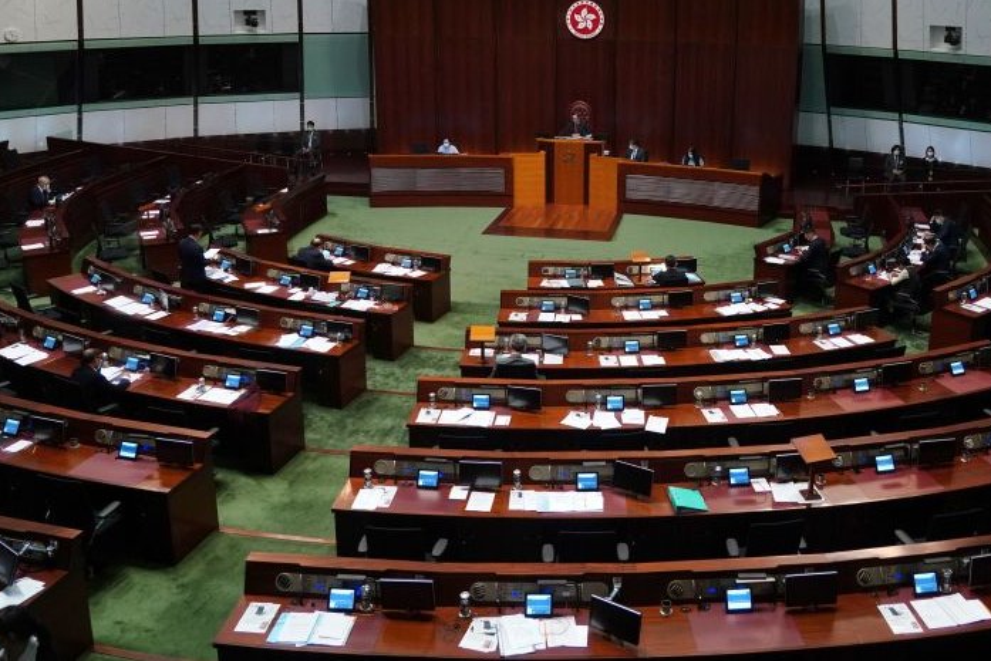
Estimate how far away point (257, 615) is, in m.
6.168
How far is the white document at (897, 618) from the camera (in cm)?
619.1
